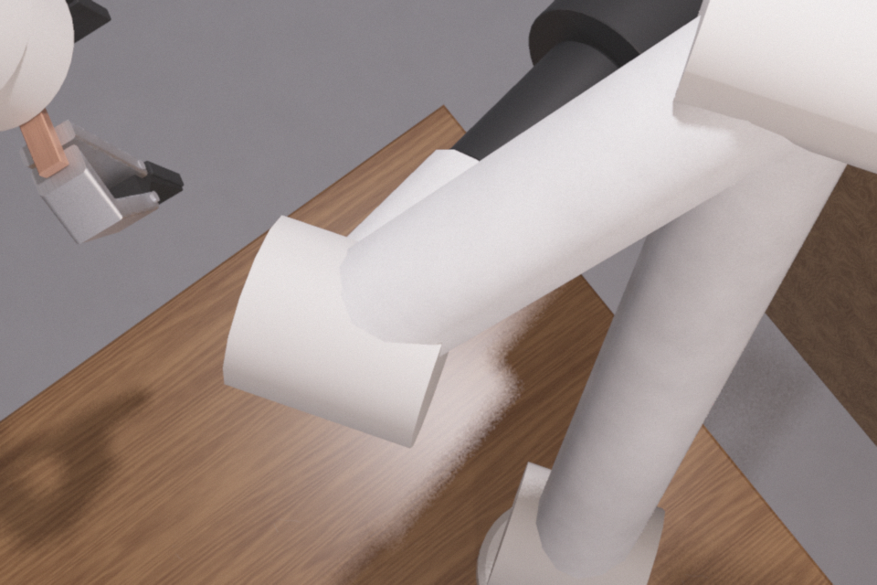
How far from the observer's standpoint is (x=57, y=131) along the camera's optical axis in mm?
601

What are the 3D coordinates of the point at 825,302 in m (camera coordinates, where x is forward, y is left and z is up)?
(1.560, -0.379, -0.009)

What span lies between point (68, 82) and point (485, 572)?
1094 millimetres

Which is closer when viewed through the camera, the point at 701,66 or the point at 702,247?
the point at 701,66

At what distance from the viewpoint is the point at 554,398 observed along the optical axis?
0.919 meters

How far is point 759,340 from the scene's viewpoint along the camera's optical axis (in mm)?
1720

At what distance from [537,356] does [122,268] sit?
0.902 metres

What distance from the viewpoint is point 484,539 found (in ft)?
2.844

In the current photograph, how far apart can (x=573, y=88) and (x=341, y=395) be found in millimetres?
144

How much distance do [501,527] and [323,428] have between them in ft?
0.399

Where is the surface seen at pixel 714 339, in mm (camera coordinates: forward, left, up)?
(535, -93, -16)

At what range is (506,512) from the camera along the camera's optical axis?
2.855 feet

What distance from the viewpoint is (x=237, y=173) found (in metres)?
1.759

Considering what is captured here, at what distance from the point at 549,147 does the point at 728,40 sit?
0.071 metres

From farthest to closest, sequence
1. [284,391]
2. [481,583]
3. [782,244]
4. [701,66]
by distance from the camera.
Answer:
1. [481,583]
2. [284,391]
3. [782,244]
4. [701,66]

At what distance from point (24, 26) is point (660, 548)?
1.627 ft

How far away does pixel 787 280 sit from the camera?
1.608m

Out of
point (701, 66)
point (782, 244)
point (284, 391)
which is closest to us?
point (701, 66)

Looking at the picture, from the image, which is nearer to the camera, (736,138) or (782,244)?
(736,138)

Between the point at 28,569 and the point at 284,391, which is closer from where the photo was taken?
the point at 284,391

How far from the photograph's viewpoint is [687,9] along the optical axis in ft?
1.902

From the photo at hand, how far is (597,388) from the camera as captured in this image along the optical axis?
60.0 centimetres

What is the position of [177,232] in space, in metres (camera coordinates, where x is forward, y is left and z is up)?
(1.741, 0.285, 0.065)
